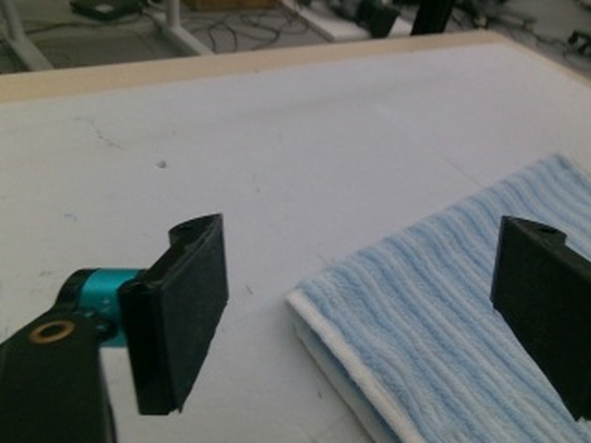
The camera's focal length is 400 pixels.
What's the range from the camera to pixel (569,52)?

approx. 2816 mm

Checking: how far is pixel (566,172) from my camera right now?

approx. 310 mm

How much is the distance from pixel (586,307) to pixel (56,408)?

approx. 82 mm

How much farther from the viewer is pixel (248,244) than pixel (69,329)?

approx. 145 mm

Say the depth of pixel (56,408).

approx. 48 mm

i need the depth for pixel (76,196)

approx. 216 mm

